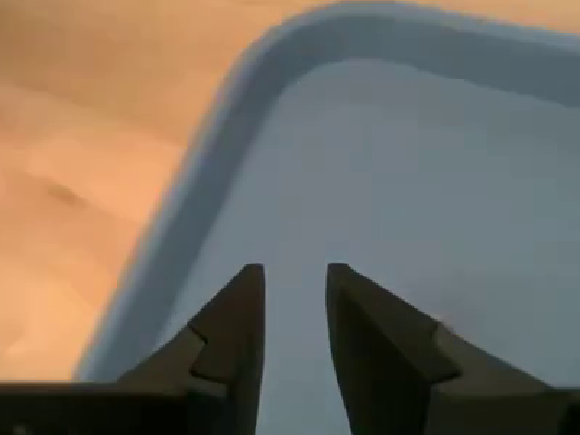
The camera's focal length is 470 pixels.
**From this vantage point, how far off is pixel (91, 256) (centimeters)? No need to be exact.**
Approximately 24 cm

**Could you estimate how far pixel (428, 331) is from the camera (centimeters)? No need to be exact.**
Approximately 7 cm

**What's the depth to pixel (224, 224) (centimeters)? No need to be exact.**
Approximately 23 cm

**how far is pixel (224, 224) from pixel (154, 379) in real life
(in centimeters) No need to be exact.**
Approximately 18 cm

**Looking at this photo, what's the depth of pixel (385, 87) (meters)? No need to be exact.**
Approximately 0.24 m

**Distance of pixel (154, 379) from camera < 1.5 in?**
No

